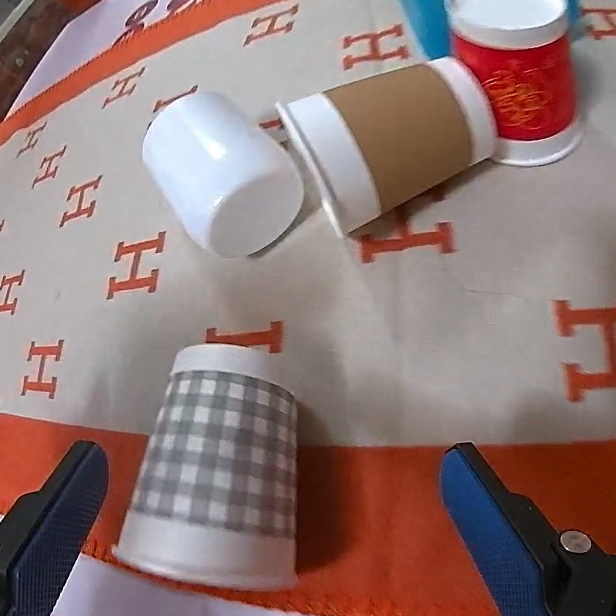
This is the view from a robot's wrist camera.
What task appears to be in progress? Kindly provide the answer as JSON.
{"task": "picking up or arranging cups", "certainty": "likely"}

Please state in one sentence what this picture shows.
The picture shows several cups on a patterned cloth, viewed from just behind the two jaws of a gripper.

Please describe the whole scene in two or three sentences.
A beige and orange cloth printed with the letter H is spread out beneath several cups, some of which lie on their sides while others stand upside down. The cups include a plain white one, one with a brown band, a red one and one with a grey and white check. Two gripper jaws with blue inner pads are visible at the lower corners.

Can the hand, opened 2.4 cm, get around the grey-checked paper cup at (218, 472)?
no

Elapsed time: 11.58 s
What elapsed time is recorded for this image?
The recorded elapsed time is 11.58 s.

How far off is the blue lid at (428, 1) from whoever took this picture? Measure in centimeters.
18

